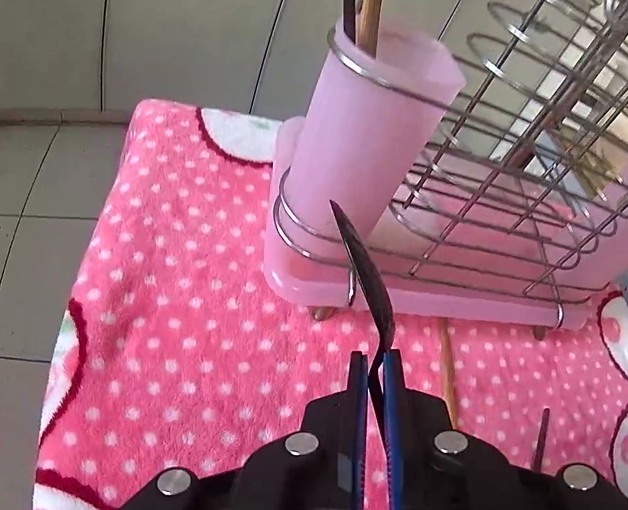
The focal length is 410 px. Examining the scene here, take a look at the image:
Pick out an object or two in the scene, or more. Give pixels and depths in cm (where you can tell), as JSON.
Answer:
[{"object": "wire rack", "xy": [527, 155]}, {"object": "black spoon", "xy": [363, 265], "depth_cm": 14.1}, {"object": "pink dotted towel", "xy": [178, 329], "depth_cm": 23.1}, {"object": "dark chopstick", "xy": [542, 439], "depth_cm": 24.3}]

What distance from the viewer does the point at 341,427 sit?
87 millimetres

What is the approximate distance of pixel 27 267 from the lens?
2.272ft

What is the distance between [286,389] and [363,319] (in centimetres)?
7.2

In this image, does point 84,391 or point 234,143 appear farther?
point 234,143

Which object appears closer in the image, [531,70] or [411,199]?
[411,199]

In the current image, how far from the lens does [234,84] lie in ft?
3.086

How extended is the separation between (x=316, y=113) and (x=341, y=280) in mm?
101

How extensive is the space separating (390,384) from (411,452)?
28 mm

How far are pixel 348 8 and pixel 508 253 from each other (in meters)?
0.224

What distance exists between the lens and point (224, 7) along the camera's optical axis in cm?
76.8

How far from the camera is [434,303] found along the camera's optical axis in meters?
0.256

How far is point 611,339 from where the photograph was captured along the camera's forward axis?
329 millimetres

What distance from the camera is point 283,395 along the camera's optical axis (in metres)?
0.227

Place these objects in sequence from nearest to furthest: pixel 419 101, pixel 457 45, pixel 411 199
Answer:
pixel 419 101 → pixel 411 199 → pixel 457 45

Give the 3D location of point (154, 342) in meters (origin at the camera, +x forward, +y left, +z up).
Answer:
(0.221, 0.093, -0.049)

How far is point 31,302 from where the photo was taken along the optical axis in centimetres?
65.4

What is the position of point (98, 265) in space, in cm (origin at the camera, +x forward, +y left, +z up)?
(23.0, 13.3, -0.6)
